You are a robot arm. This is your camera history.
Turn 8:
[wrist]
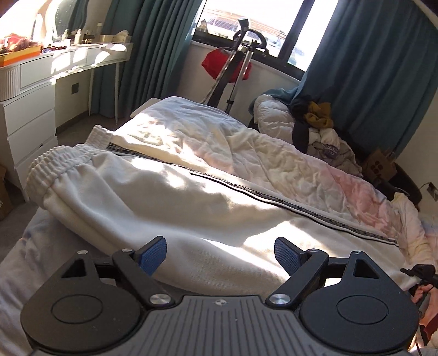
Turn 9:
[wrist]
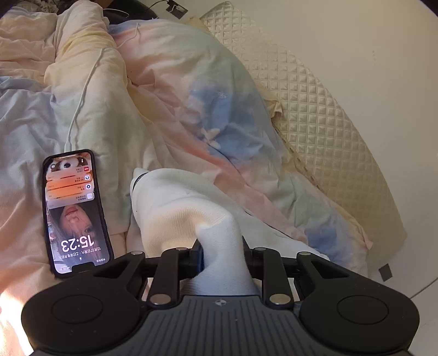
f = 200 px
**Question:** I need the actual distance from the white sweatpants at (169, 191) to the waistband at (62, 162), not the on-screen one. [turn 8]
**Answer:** I get 17.2 cm.

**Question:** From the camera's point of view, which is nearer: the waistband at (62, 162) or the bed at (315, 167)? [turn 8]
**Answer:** Looks like the waistband.

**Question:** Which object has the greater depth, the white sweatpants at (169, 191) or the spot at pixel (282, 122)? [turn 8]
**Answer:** Probably the spot at pixel (282, 122).

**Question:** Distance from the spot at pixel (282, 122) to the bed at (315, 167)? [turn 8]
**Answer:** Roughly 64.5 cm in a straight line.

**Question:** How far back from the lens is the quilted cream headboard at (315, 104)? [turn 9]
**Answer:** About 89.2 cm from the camera.

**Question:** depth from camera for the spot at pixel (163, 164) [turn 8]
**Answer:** Estimated at 34.3 cm.

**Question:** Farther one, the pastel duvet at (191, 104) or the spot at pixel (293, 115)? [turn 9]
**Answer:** The spot at pixel (293, 115), it's more distant.

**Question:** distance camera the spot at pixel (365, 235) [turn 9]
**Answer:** Depth: 100.2 cm.

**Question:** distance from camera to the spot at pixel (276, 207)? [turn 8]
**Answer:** 42.1 cm from the camera.

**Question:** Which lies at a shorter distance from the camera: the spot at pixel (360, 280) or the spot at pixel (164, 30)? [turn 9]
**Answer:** I'd say the spot at pixel (360, 280).

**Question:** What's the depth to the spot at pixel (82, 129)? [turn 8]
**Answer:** It's roughly 147.0 cm from the lens.

